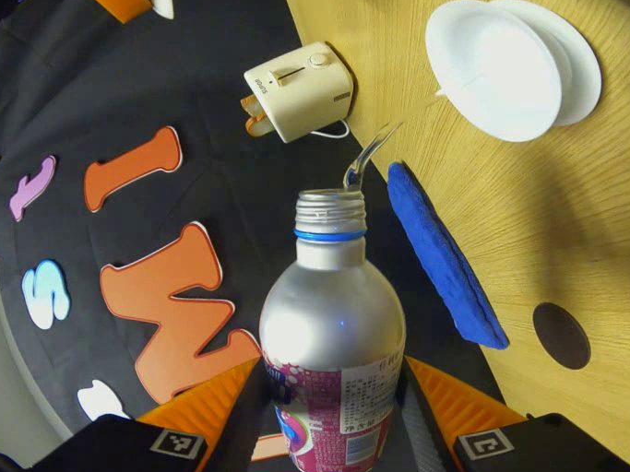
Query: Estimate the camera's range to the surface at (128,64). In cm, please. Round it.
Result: The camera is 48 cm from the surface at (128,64).
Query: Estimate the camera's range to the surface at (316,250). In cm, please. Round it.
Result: The camera is 10 cm from the surface at (316,250).
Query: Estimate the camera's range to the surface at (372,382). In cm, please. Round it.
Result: The camera is 10 cm from the surface at (372,382).
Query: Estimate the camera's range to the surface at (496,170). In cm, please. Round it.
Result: The camera is 22 cm from the surface at (496,170).
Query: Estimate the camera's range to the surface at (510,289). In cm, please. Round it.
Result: The camera is 28 cm from the surface at (510,289).
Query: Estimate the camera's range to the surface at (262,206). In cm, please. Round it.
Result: The camera is 59 cm from the surface at (262,206).
